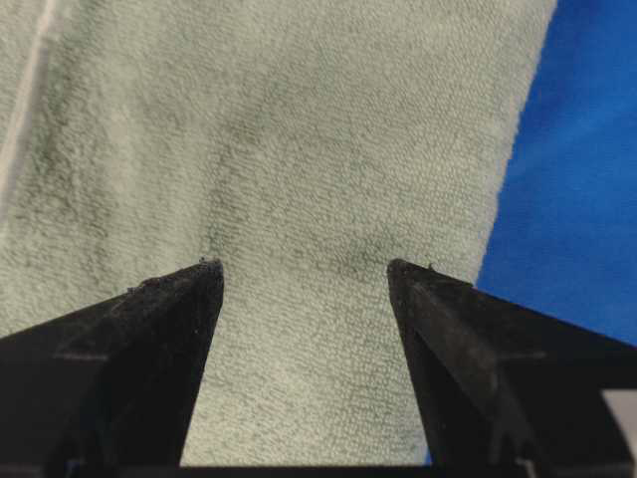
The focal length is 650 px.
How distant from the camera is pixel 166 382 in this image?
4.88 inches

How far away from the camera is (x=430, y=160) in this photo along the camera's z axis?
0.228m

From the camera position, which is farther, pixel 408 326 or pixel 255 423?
pixel 255 423

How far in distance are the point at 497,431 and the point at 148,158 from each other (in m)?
0.181

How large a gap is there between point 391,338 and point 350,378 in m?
0.020

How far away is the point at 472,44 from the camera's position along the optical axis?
229mm

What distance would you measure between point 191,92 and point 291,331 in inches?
3.77

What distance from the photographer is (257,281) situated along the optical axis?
234 mm

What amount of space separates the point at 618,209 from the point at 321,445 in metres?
0.156

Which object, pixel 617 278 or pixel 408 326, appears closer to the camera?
pixel 408 326

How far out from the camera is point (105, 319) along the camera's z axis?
10.7 centimetres

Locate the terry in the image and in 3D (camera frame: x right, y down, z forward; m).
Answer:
(289, 119), at (-0.009, -0.047, 0.236)

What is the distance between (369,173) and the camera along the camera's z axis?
0.755 feet

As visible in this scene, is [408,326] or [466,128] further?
[466,128]

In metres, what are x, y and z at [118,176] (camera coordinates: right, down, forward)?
(-0.073, -0.027, 0.243)

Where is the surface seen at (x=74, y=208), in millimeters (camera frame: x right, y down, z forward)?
(-90, -15, 242)

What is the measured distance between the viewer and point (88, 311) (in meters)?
0.112

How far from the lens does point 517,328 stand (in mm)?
101
